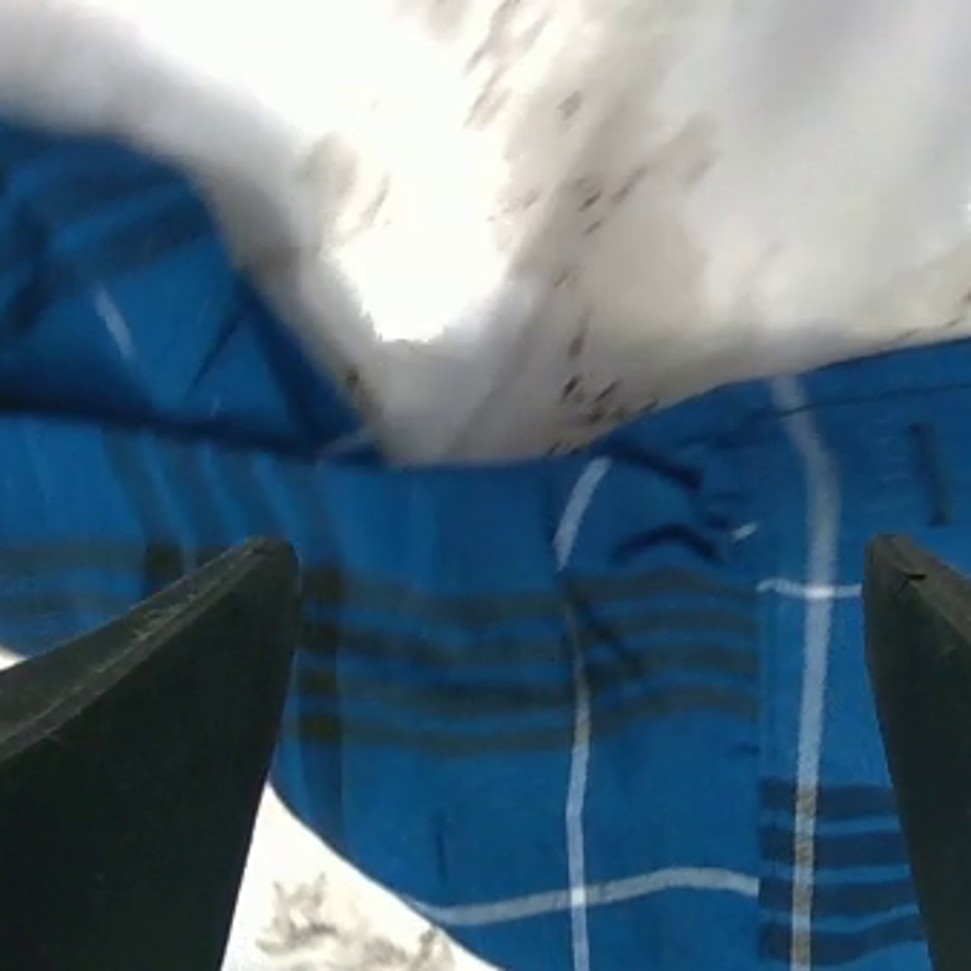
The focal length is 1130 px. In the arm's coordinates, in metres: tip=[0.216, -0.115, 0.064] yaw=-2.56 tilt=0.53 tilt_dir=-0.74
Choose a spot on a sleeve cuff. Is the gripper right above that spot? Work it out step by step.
Sleeve cuff: pixel (840, 667)
Going straight down, the gripper lands at: (612, 462)
Error right in the picture ~ 0.039 m
Error up in the picture ~ -0.043 m
Picture right, in the arm's axes = (cos(yaw), sin(yaw)) = (cos(-2.56), sin(-2.56)) = (-0.836, -0.549)
Picture up, in the arm's axes = (-sin(yaw), cos(yaw)) = (0.549, -0.836)
Move = error right * picture right + error up * picture up = 0.039 * (-0.836, -0.549) + (-0.043) * (0.549, -0.836) = (-0.056, 0.015) m
New position = tip + move = (0.216, -0.115) + (-0.056, 0.015) = (0.160, -0.100) m
Distance to move = sqrt((-0.056)**2 + 0.015**2) = 0.058 m
Lined up (within 0.02 m)? 0.058 >= 0.02, so no
